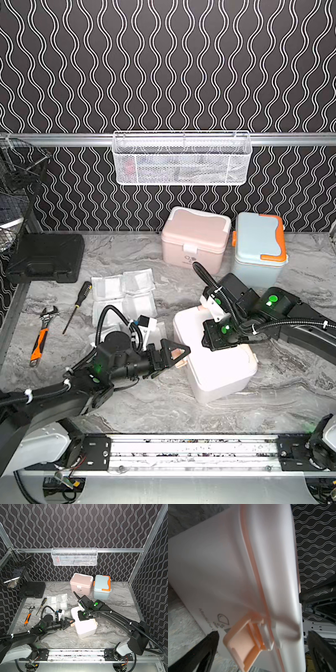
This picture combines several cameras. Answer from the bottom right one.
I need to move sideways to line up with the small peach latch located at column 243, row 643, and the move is 0.8 inches left.
